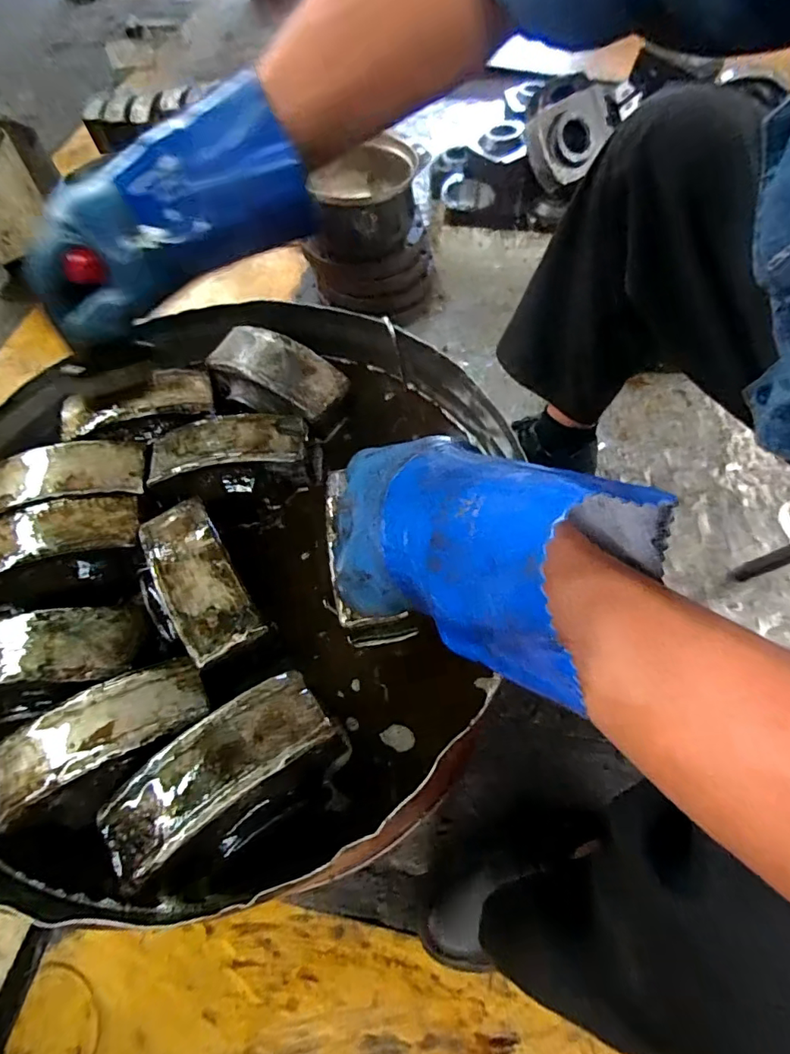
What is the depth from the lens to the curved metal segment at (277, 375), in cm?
54.2
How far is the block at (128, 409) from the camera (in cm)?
53.5
